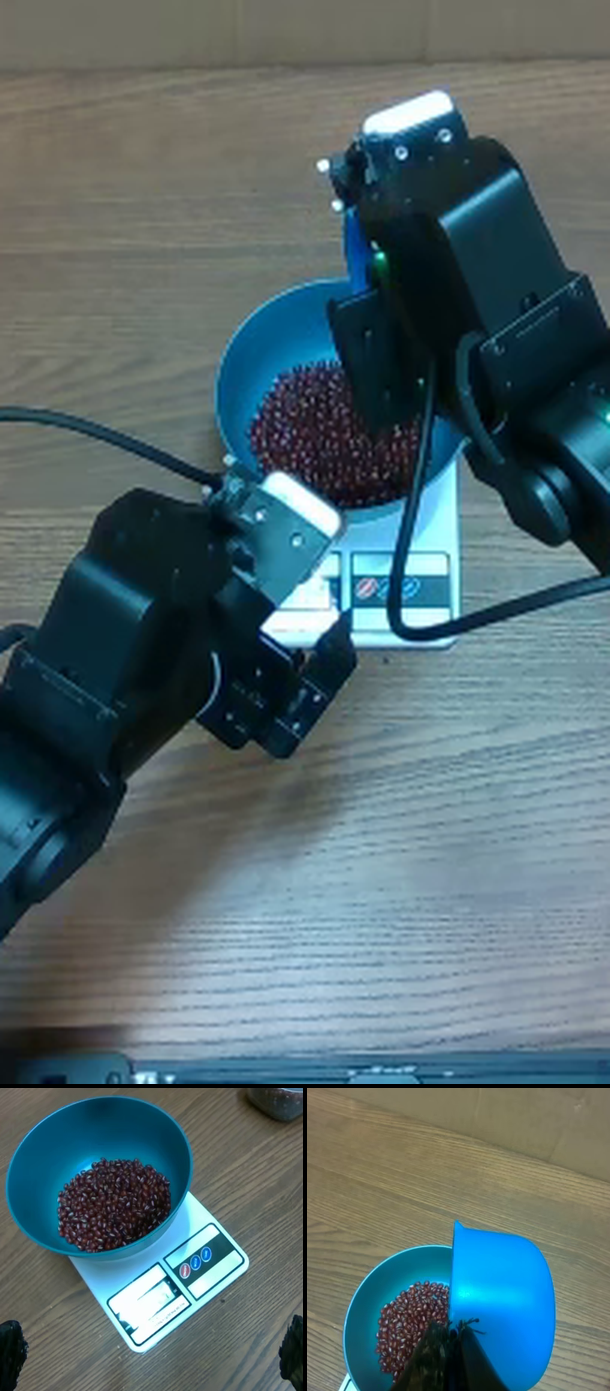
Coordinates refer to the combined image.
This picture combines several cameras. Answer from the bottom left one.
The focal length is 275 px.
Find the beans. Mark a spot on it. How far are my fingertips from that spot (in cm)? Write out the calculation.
Where the fingertips would meet: at (155, 1337), depth ≈ 9.5 cm
Beans: at (114, 1202), depth ≈ 27.8 cm
Ahead = object depth − fingertip depth = 27.8 − 9.5 = 18.3 cm
Right of the fingertips ≈ -4.4 cm
Down from the fingertips ≈ -7.2 cm
Straight-line distance = √(ahead² + right² + down²) = √(18.3² + (-4.4)² + (-7.2)²) = 20.2 cm
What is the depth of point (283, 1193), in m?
0.329
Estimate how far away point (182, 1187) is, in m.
0.252
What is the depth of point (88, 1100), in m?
0.270
